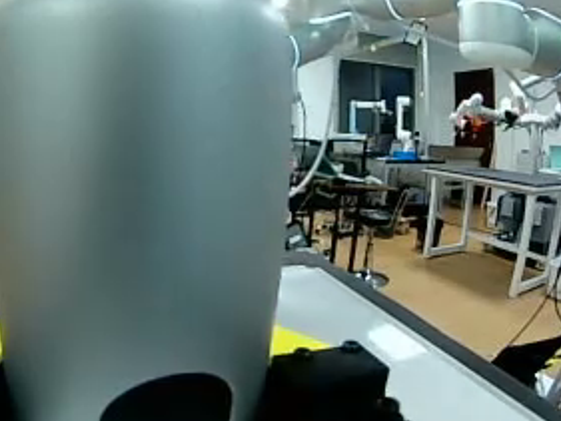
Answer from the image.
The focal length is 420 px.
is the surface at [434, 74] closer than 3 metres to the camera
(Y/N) N
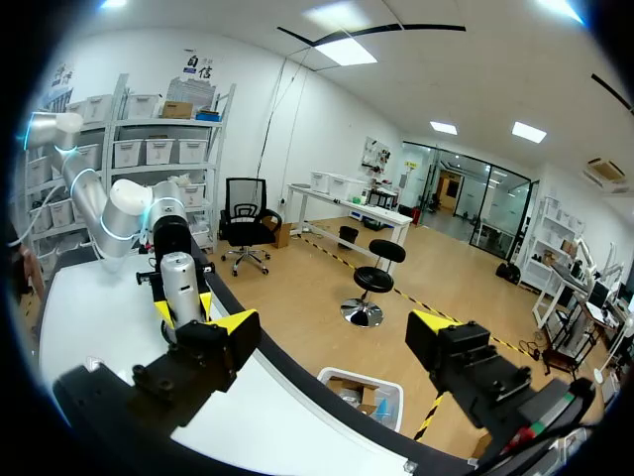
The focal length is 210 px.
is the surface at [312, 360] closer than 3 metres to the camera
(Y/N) Y
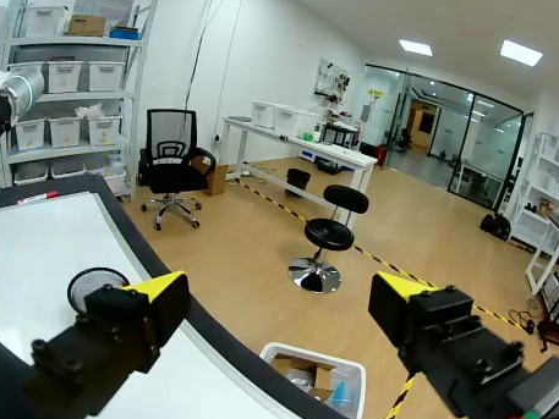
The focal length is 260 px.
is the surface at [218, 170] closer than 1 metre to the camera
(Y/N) N
